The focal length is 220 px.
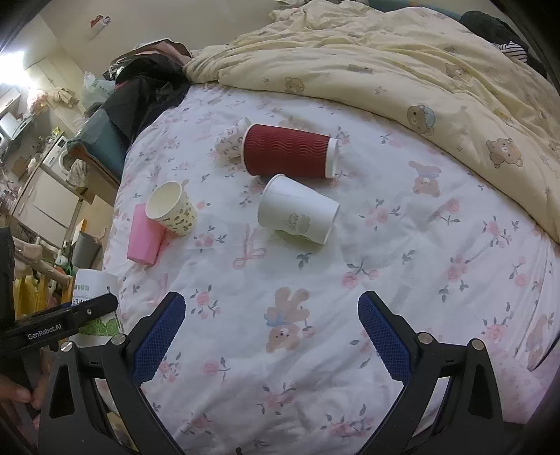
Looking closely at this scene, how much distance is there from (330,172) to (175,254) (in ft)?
0.868

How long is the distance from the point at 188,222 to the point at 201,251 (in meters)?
0.053

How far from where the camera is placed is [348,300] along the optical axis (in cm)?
21.6

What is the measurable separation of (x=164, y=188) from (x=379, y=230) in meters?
0.316

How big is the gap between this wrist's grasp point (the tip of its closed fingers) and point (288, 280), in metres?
0.125

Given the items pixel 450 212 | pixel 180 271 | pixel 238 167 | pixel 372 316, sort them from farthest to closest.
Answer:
pixel 238 167, pixel 180 271, pixel 450 212, pixel 372 316

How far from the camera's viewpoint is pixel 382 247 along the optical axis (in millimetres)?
229

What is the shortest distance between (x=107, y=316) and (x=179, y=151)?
1.411 feet

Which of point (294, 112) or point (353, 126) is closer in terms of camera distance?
point (353, 126)

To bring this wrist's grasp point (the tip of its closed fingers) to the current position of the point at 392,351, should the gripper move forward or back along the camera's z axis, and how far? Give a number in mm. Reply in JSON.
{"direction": "back", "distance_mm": 61}

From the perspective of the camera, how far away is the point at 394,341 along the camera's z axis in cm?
6.8

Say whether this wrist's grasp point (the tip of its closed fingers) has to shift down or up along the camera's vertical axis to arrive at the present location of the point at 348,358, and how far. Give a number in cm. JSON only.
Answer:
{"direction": "down", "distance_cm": 8.9}

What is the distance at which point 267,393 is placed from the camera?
18.1 cm

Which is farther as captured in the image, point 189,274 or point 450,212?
point 189,274

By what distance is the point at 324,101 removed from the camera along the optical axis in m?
0.380

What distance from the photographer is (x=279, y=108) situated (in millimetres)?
428

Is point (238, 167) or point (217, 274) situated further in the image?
point (238, 167)

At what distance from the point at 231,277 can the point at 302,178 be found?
0.577 ft

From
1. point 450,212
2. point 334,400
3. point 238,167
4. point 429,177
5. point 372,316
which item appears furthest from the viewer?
point 238,167

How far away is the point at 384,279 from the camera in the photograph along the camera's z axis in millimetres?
211

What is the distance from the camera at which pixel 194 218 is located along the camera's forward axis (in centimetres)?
33.4

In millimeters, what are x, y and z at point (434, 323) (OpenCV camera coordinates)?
(167, 93, 159)

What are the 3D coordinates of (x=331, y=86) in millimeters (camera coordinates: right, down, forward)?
(117, -282, 337)

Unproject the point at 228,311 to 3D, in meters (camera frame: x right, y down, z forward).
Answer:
(-0.055, 0.099, 0.255)

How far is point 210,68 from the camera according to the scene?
59.6 cm

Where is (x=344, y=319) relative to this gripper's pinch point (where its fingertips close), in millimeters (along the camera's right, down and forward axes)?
(75, 55, 76)

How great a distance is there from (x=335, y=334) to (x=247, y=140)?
0.892ft
